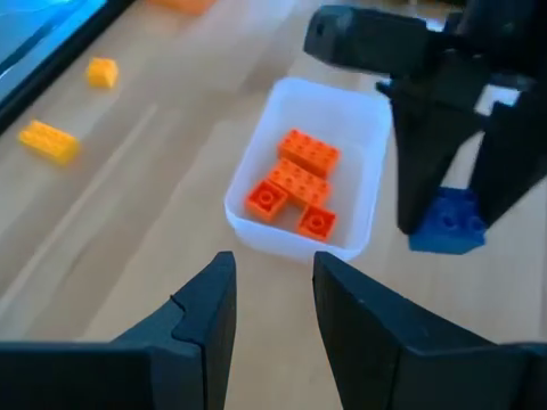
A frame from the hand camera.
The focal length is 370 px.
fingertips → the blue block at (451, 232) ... 136 millimeters.
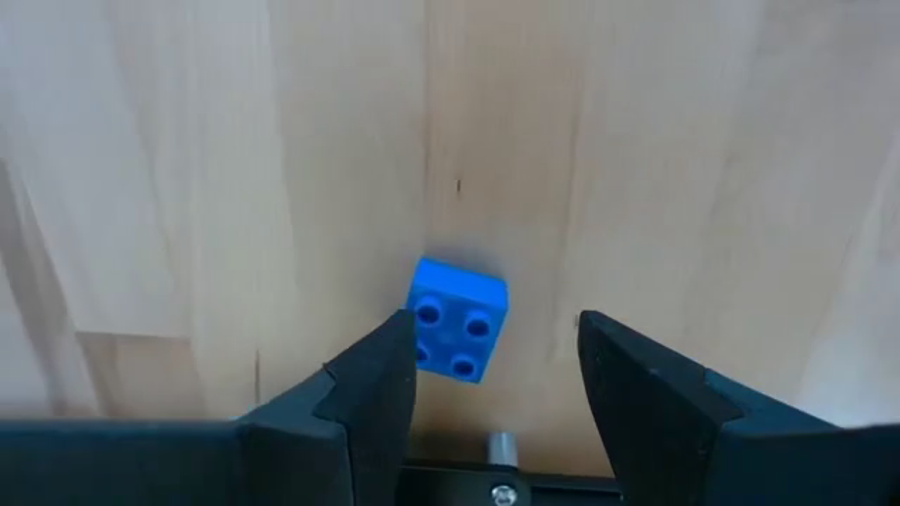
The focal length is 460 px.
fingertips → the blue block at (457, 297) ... 30 millimeters.
